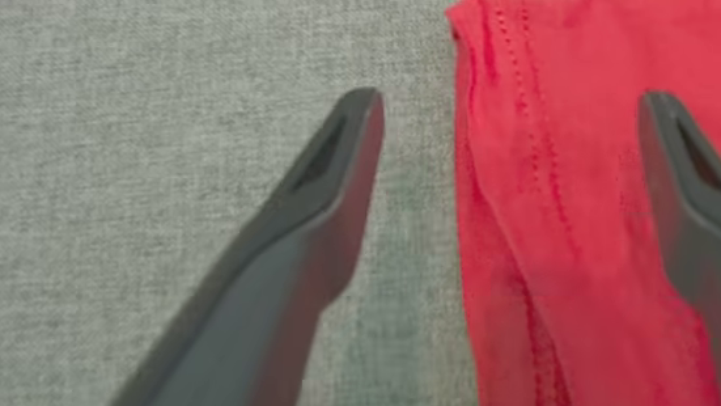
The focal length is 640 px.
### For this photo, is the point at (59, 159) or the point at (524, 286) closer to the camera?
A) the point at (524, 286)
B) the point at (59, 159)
A

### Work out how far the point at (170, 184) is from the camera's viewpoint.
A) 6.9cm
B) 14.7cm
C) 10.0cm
B

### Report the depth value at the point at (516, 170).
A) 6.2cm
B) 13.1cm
B

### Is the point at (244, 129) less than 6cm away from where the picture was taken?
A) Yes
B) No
B

